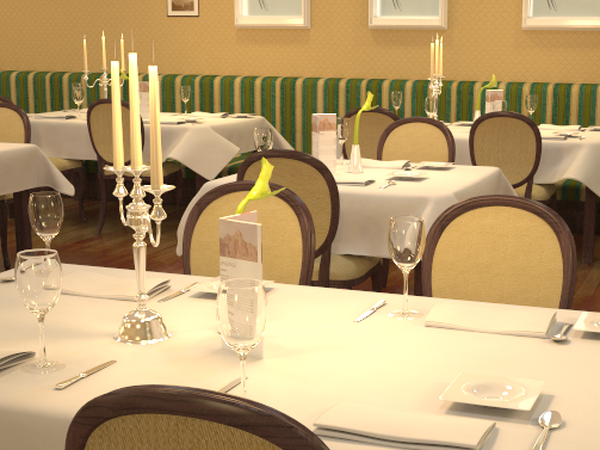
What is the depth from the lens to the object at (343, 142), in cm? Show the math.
Edge pixels: (345, 118), (343, 160)
Actual size across the line of sight ~ 20.8 cm
Apparent size = sqrt((345 - 343)**2 + (160 - 118)**2) = 42 px
Focal length ~ 1060 px
Distance = focal length * actual size / apparent size = 1060 * 20.8 / 42 = 525.0 cm
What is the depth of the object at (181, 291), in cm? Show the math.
Edge pixels: (158, 302), (198, 283)
Actual size across the line of sight ~ 11.0 cm
Apparent size = sqrt((198 - 158)**2 + (302 - 283)**2) = 44 px
Distance = focal length * actual size / apparent size = 1060 * 11.0 / 44 = 265.0 cm
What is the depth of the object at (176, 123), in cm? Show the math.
Edge pixels: (140, 120), (187, 123)
Actual size across the line of sight ~ 33.7 cm
Apparent size = sqrt((187 - 140)**2 + (123 - 120)**2) = 47 px
Distance = focal length * actual size / apparent size = 1060 * 33.7 / 47 = 760.0 cm
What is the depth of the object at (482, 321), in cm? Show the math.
Edge pixels: (429, 312), (553, 323)
Actual size across the line of sight ~ 28.1 cm
Apparent size = sqrt((553 - 429)**2 + (323 - 312)**2) = 124 px
Distance = focal length * actual size / apparent size = 1060 * 28.1 / 124 = 240.2 cm
